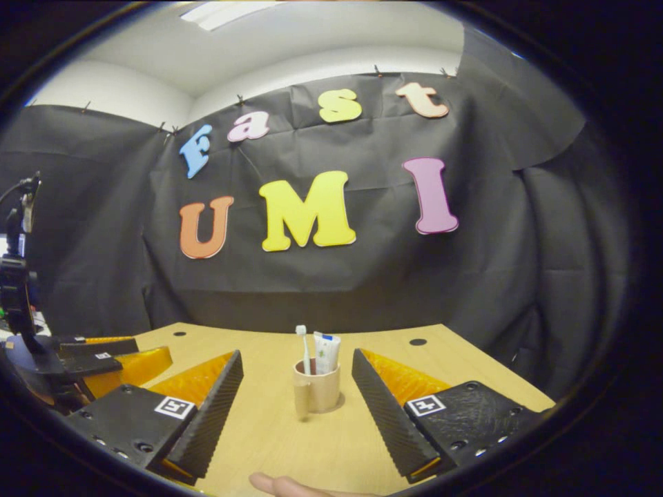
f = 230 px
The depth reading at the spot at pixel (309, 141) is 85.7 cm.
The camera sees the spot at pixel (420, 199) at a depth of 67.2 cm.
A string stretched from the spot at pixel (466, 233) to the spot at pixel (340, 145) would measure 61.1 cm.
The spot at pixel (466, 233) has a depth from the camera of 63.7 cm.
